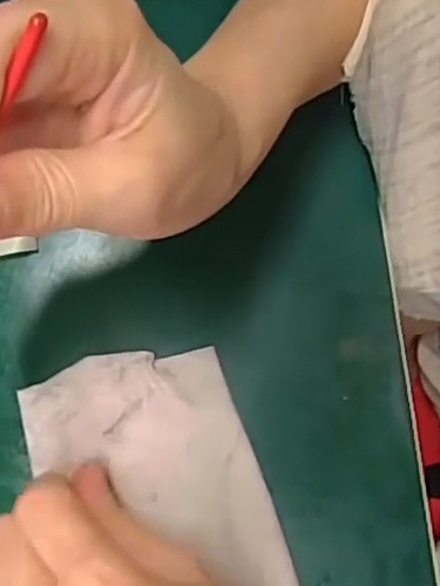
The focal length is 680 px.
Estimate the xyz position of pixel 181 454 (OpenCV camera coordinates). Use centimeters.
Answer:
(-1.5, 6.1, 25.6)

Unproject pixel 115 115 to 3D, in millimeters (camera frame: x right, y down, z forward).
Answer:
(-26, -43, 163)

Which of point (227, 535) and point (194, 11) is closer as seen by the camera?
point (227, 535)

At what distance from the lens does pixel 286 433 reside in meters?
0.264

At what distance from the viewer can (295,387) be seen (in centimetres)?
27.0

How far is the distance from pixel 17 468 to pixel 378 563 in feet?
0.445

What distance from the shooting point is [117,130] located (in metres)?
0.165

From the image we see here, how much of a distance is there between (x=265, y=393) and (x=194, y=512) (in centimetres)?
5.3

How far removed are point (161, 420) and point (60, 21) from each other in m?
0.161

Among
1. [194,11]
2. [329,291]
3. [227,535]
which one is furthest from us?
[194,11]

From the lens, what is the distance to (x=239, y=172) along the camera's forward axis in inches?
7.99

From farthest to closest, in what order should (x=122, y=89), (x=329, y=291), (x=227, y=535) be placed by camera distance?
(x=329, y=291)
(x=227, y=535)
(x=122, y=89)

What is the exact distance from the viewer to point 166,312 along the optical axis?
0.275 m

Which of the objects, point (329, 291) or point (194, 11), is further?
point (194, 11)

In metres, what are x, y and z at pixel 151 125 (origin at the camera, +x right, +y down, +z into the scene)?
(-0.017, -0.041, 0.165)

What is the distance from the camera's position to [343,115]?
297 mm

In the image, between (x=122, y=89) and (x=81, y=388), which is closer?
(x=122, y=89)

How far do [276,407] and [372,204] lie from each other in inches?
3.72

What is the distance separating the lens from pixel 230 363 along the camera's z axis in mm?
272

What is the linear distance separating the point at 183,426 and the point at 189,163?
0.120 metres

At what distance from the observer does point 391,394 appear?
26.9 cm

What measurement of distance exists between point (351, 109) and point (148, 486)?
0.173 m

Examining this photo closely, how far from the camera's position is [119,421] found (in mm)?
258
